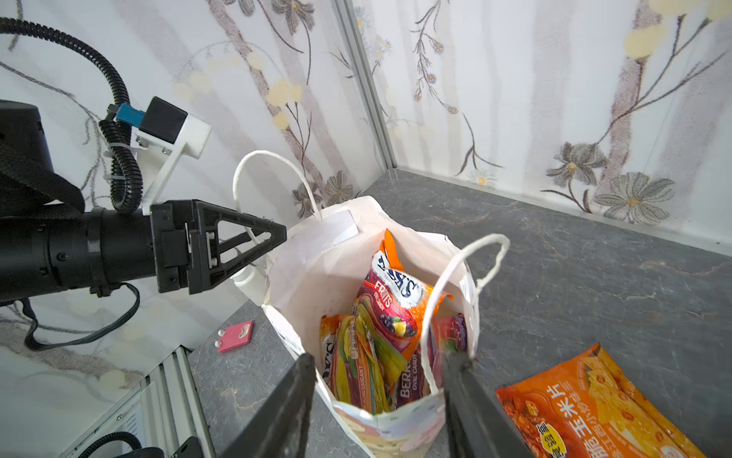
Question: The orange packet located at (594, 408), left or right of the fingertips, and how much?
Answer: right: 26 centimetres

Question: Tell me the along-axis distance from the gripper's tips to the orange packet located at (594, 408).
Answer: 11 centimetres

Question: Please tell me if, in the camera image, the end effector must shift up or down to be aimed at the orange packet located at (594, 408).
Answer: down

